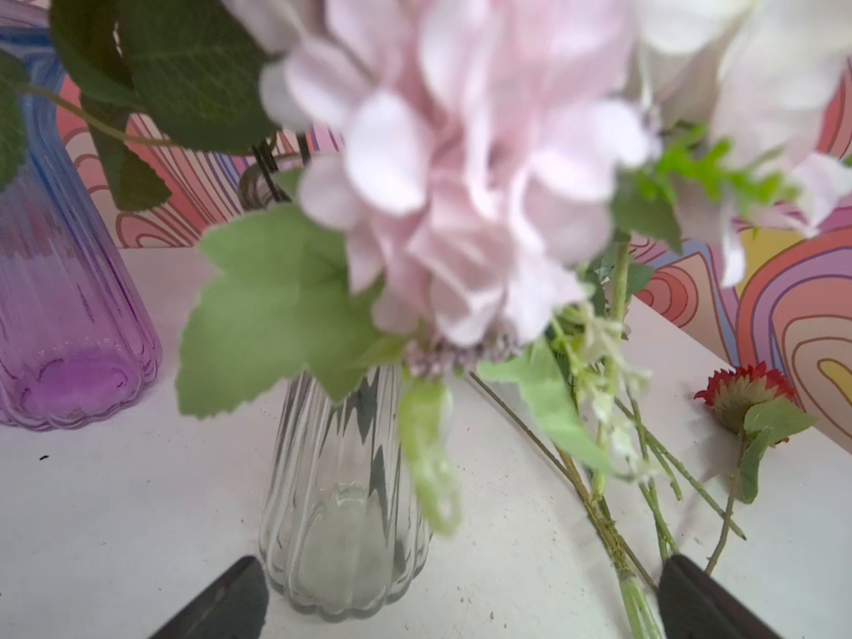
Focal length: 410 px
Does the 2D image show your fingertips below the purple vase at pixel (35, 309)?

yes

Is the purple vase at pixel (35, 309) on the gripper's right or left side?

left

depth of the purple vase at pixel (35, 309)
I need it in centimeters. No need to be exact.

about 24 centimeters

